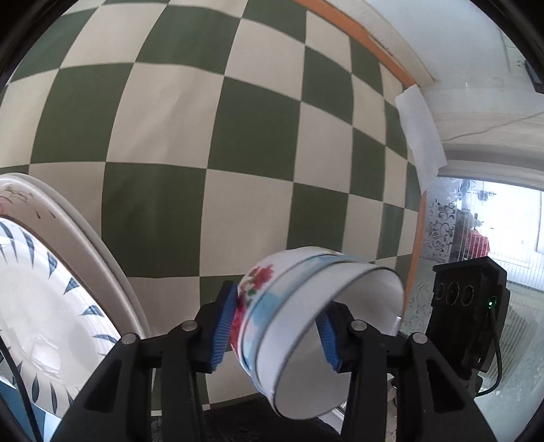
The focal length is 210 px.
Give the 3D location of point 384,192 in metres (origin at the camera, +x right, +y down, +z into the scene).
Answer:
(0.154, -0.041, 0.259)

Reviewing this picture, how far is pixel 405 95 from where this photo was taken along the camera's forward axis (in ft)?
0.87

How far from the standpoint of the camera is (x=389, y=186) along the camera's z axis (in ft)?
0.87

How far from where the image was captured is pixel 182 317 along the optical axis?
145mm

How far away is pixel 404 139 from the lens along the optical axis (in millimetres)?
281

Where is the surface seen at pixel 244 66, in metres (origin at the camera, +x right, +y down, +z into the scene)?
(-0.023, -0.133, 0.144)

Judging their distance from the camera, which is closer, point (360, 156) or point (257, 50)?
point (257, 50)

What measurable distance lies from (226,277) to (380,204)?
0.712 ft

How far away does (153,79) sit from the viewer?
0.11 metres

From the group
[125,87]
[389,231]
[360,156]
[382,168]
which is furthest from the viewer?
[389,231]

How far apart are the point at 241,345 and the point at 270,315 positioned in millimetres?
31

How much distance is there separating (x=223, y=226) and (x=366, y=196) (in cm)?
17.5

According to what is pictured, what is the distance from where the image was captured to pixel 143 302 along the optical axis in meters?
0.13

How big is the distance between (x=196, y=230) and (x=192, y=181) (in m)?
0.04

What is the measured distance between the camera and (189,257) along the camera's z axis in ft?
0.48

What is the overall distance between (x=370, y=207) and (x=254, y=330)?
0.21 meters

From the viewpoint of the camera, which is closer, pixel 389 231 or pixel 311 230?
pixel 311 230

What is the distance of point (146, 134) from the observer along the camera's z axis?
0.388 ft

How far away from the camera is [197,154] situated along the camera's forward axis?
13.9 centimetres

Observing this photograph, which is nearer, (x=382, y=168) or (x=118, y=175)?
(x=118, y=175)

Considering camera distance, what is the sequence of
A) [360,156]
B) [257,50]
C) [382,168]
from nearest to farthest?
[257,50]
[360,156]
[382,168]

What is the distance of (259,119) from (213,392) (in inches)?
10.73

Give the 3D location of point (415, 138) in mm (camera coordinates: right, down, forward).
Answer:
(259, -153, 294)
